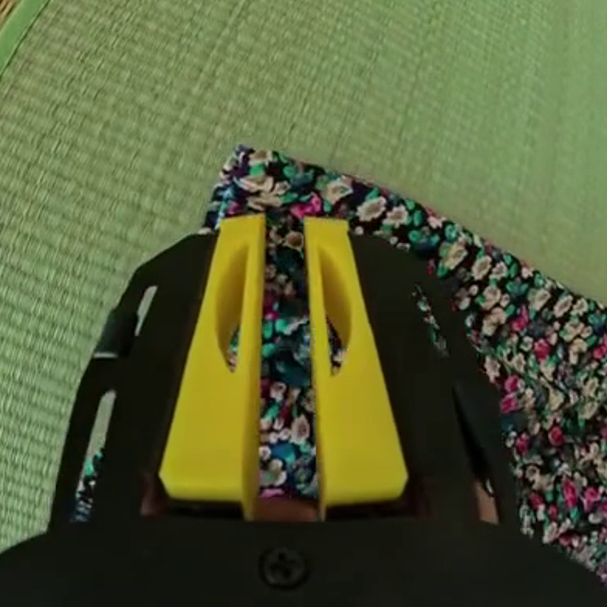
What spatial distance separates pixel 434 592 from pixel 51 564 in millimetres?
51

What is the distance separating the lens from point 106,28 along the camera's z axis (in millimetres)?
168

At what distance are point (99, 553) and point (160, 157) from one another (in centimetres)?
16.7

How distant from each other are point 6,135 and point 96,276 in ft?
0.251

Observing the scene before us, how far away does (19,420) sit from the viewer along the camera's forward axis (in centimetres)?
16.1

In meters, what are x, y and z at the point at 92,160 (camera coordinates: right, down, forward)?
(-0.093, -0.060, 0.170)

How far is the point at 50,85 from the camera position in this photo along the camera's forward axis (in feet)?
0.528

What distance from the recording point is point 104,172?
0.565ft

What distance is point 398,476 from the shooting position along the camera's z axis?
0.068m

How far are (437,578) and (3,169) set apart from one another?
20.3cm

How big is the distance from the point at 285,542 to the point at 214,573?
1.0 centimetres

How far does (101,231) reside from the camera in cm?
17.3

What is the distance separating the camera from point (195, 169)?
187 millimetres

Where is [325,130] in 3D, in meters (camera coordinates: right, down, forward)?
(0.012, -0.086, 0.208)

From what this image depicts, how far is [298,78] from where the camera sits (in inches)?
8.00

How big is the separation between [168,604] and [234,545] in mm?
12

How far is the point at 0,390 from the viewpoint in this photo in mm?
158

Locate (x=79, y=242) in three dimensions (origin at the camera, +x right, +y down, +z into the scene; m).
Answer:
(-0.095, -0.024, 0.170)
